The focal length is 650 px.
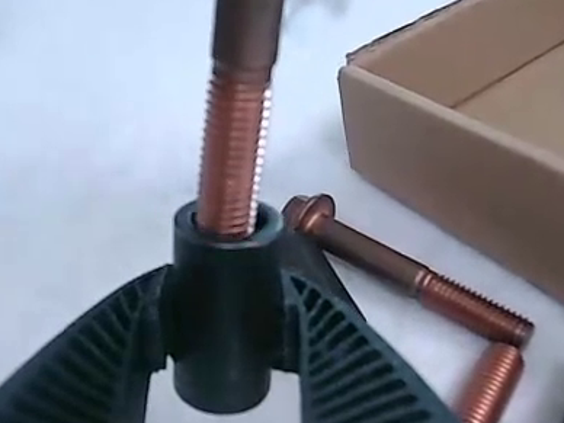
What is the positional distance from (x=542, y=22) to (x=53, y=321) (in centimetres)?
21.6

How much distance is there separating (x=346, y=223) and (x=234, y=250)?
0.350 feet

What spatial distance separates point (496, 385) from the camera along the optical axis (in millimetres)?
153

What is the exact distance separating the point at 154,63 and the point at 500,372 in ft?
0.709

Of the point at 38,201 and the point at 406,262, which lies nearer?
the point at 406,262

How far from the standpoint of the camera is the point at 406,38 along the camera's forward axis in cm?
22.4

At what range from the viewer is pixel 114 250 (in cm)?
20.7

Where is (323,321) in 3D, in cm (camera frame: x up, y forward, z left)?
(-1.8, 10.9, -0.7)

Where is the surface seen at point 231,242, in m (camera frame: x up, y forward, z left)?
(-0.005, 0.105, 0.008)

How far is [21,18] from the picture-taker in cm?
37.1

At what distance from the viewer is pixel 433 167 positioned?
186 mm

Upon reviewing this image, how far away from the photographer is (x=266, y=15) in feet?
0.287

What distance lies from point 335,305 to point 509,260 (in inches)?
3.45

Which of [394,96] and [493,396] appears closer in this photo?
[493,396]

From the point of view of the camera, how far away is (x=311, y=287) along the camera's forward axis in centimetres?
11.7

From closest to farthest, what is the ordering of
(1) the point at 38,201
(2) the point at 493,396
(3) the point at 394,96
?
(2) the point at 493,396
(3) the point at 394,96
(1) the point at 38,201

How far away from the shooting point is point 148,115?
270 mm
